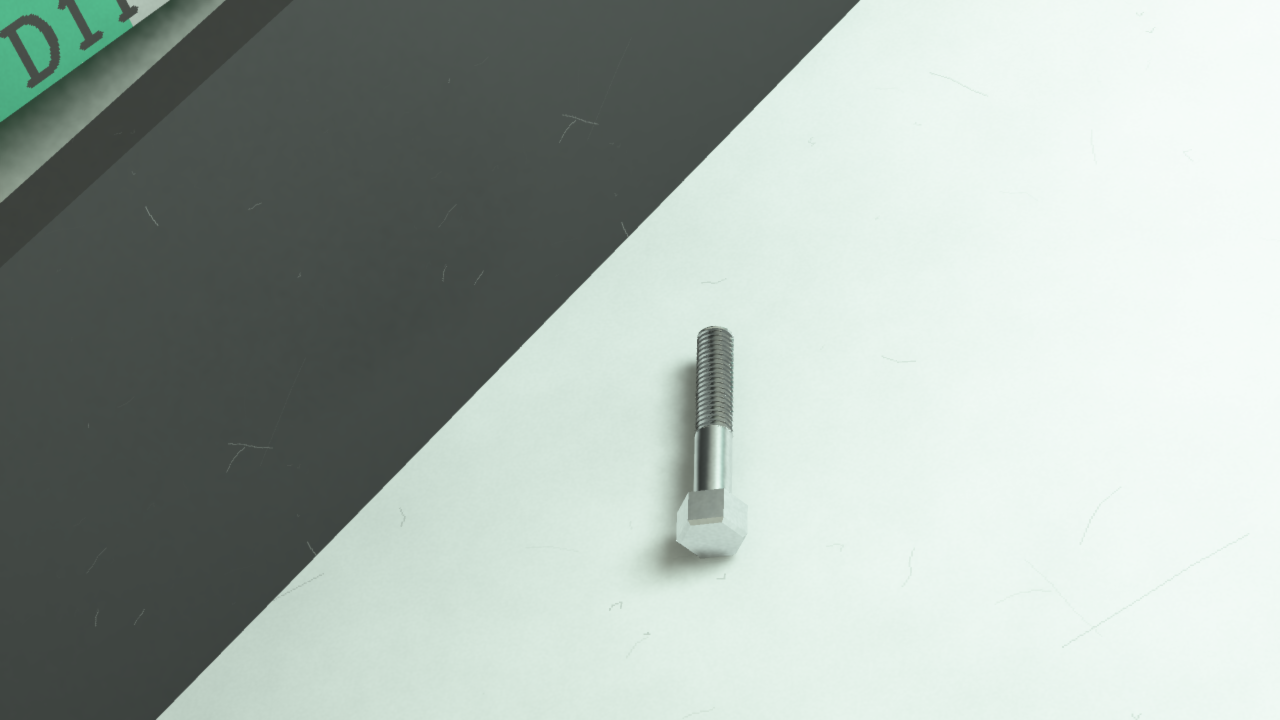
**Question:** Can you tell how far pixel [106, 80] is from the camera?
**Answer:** 656 millimetres

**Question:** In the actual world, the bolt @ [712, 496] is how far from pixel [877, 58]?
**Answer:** 136 millimetres

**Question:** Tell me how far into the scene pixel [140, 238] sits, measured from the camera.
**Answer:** 569 millimetres

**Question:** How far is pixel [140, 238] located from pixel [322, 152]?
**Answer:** 45 millimetres

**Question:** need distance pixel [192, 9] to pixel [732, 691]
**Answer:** 189 millimetres

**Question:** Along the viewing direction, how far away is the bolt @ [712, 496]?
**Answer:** 618 millimetres

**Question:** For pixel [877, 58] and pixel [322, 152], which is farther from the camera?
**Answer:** pixel [877, 58]

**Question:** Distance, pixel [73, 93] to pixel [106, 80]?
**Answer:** 7 millimetres

